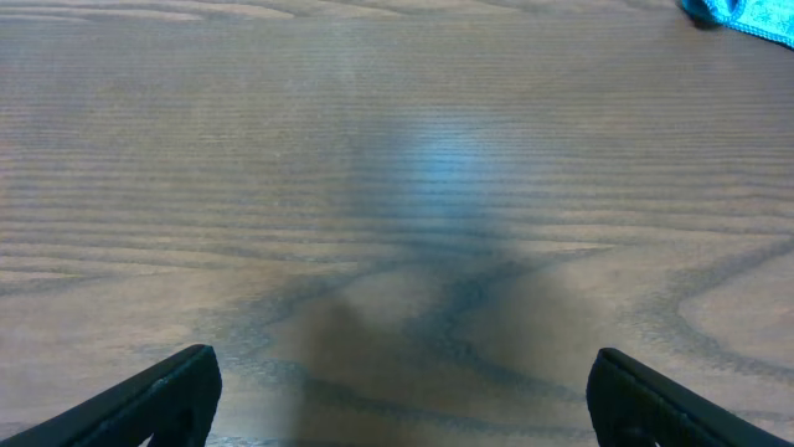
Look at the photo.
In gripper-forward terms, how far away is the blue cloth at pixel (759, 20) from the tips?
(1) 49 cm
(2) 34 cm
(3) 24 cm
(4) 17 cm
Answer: (3)
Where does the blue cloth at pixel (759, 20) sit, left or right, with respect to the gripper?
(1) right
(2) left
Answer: (1)
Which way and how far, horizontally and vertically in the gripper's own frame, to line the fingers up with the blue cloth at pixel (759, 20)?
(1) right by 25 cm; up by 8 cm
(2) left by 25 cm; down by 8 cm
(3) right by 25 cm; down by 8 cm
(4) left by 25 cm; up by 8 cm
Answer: (1)
